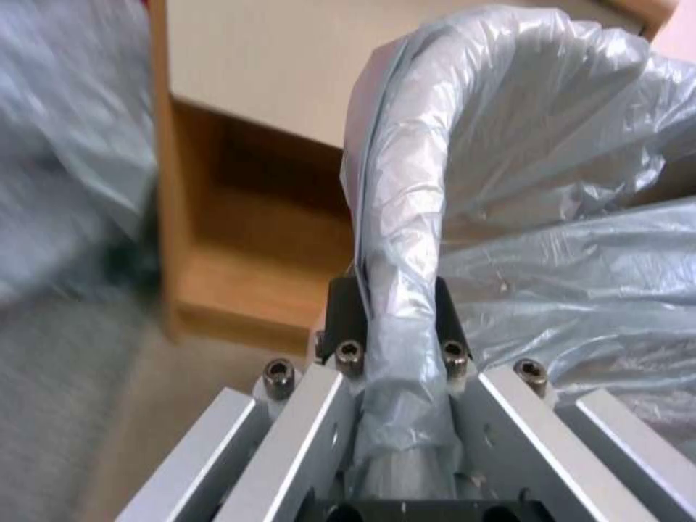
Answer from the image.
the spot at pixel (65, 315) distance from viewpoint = 44.7 cm
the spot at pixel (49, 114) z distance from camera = 31.9 cm
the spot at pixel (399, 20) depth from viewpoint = 26.7 cm
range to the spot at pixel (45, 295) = 41.1 cm
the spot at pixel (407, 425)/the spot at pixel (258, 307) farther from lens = The spot at pixel (258, 307)
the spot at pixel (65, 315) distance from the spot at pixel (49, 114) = 21.8 cm
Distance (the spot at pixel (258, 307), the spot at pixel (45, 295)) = 24.3 cm
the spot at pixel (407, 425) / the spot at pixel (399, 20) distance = 24.5 cm
